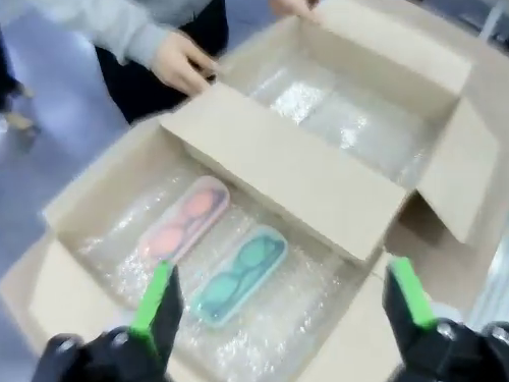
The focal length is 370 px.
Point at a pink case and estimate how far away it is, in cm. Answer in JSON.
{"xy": [183, 217], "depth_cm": 56.0}
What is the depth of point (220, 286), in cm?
49.2
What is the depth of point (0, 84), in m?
1.514
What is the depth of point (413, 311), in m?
0.100
